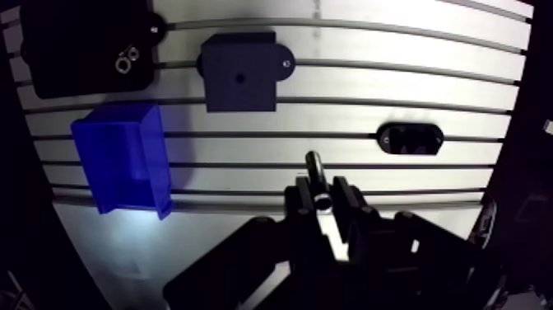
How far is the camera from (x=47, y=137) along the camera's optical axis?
0.444m

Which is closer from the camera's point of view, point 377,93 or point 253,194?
point 377,93

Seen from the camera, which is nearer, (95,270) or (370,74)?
(370,74)

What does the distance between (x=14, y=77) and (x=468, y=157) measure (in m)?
0.743

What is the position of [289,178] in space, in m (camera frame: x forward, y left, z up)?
(0.462, -0.036, -0.030)

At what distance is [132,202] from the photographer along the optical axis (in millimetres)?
456

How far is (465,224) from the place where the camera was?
0.485m

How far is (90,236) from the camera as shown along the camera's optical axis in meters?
0.534

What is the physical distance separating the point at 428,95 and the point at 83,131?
456 millimetres

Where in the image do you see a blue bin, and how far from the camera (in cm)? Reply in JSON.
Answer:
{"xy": [123, 157], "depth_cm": 45.2}

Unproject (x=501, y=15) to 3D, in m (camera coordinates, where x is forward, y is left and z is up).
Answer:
(0.311, -0.327, 0.197)

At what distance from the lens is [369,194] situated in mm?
476

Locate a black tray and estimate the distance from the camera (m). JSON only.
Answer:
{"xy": [81, 46], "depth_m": 0.353}

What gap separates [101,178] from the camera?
1.345 ft

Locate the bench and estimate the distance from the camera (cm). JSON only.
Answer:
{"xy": [396, 82], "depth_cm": 37.6}

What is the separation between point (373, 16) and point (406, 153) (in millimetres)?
183

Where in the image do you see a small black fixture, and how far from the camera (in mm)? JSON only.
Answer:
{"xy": [410, 138], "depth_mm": 390}

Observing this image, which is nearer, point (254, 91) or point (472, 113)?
point (254, 91)

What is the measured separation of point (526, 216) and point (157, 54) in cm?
260.0

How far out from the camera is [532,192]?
64.72 inches

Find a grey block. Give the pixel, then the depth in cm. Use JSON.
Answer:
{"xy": [238, 72], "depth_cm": 31.0}

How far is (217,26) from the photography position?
0.351 metres
